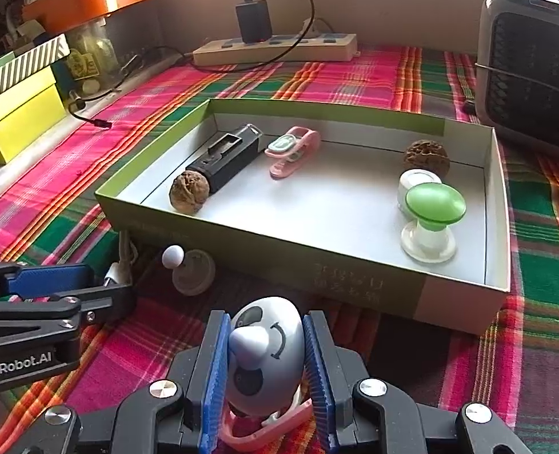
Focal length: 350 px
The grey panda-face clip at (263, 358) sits 11 centimeters from the camera.
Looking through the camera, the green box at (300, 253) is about 16 centimeters away.
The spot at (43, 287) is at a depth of 17 centimeters.
